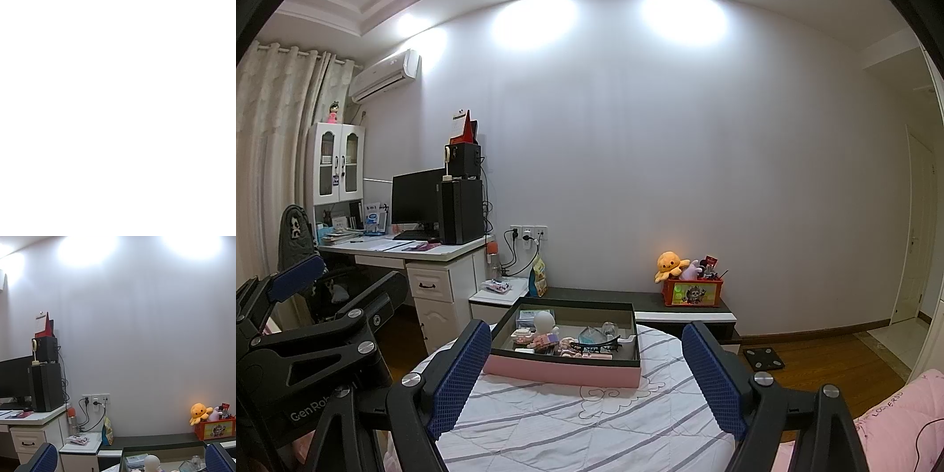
[request] Is distance camera to the red toy crate at (218,428) smaller than 0.8 m? True or false?
[reply] False
[request] From where the camera stands, is the white figurine at (152,463) or the low dark cabinet at (159,439) closer?
[reply] The white figurine
[request] Say the depth of pixel (34,343). In metres, please.
[reply] Approximately 1.39 m
[request] So is pixel (108,290) further from the camera than 3 m, would you say? True or false?
[reply] False
[request] How far back from the lens is pixel (98,420)? In metres, please.
[reply] Approximately 1.59 m
